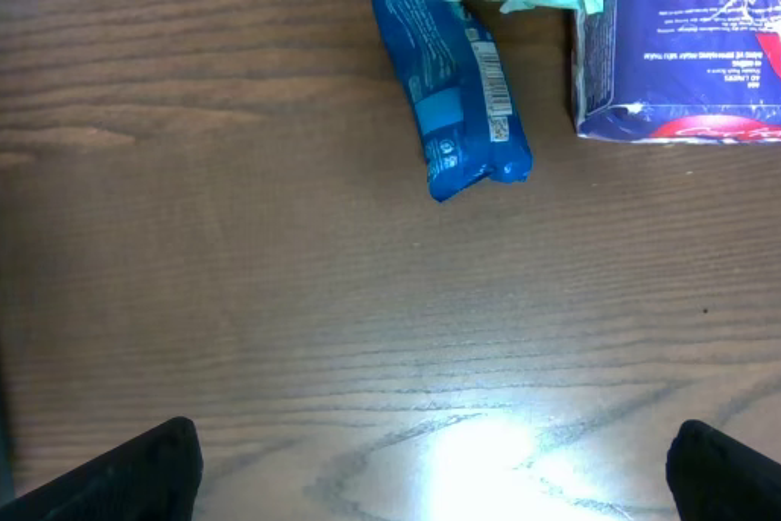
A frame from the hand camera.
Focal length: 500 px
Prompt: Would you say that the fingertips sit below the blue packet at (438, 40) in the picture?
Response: Yes.

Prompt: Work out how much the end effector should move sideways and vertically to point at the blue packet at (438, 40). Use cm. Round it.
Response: Right: 0 centimetres and up: 7 centimetres.

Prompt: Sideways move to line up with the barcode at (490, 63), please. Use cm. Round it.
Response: Right: 3 centimetres.

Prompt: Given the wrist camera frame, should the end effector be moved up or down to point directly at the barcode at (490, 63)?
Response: Up.

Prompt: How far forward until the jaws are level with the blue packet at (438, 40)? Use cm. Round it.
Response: 19 centimetres.

